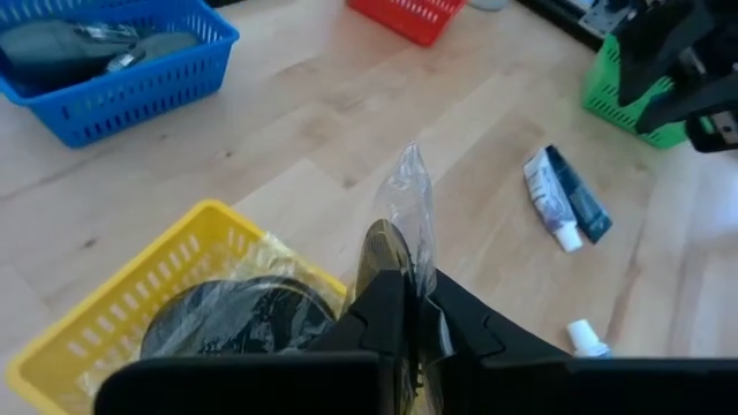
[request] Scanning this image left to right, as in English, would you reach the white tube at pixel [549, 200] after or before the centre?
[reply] after
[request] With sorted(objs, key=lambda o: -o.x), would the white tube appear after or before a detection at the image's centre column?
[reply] before
